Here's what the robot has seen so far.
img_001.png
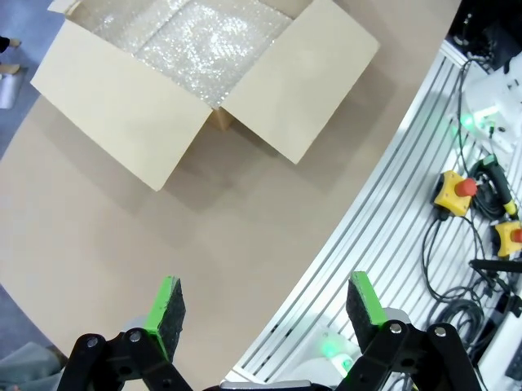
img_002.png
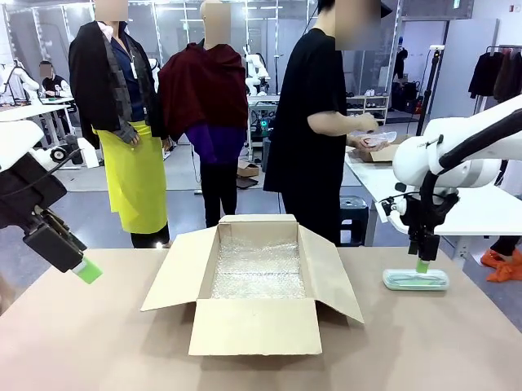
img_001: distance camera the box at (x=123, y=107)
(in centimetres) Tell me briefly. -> It's 35 centimetres away.
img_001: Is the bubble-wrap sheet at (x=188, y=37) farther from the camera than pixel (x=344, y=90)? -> yes
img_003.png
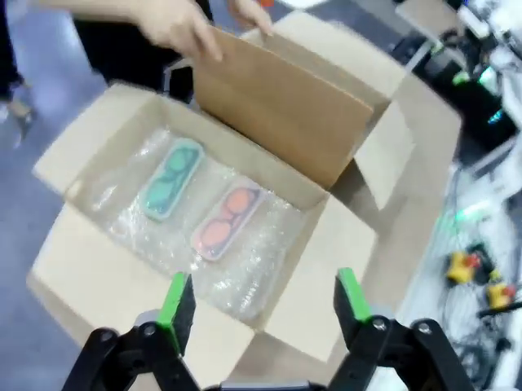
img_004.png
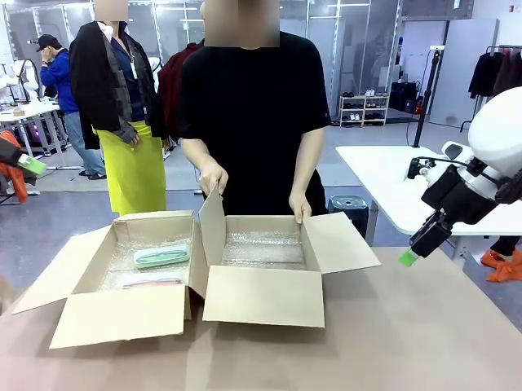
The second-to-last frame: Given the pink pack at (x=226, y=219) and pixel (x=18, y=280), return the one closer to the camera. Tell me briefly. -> The pink pack at (x=226, y=219) is nearer the lens.
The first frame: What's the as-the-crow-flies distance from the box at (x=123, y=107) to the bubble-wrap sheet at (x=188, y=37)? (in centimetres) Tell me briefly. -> Roughly 20 centimetres.
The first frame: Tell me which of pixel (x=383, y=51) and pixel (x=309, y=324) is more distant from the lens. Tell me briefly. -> Pixel (x=309, y=324) sits farther back.
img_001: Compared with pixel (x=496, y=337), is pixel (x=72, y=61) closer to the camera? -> yes
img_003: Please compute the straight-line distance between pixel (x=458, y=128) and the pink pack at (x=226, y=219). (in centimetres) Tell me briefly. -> The distance is about 86 centimetres.
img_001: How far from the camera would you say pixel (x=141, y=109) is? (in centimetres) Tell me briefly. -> Pixel (x=141, y=109) sits about 35 centimetres away.
